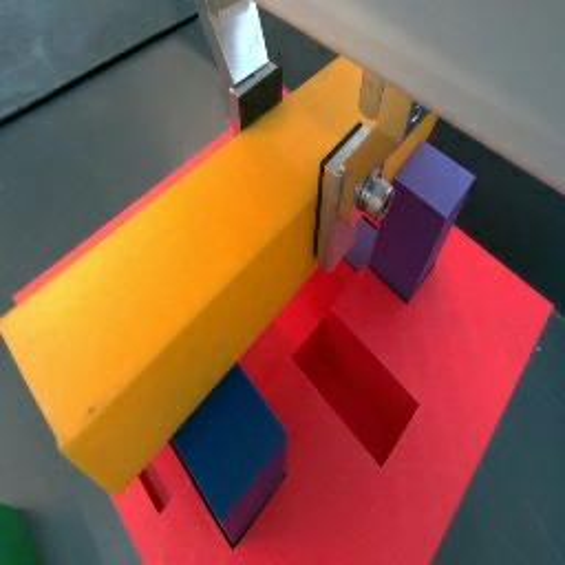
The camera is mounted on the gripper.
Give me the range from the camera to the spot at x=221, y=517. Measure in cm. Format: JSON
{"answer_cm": 10.6}
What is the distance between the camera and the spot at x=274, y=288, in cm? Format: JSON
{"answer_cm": 12.3}
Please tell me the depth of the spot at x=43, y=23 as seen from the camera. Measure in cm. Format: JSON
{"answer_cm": 36.4}
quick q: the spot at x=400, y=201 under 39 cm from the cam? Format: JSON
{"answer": true}
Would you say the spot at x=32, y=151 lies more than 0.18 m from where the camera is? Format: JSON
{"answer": true}
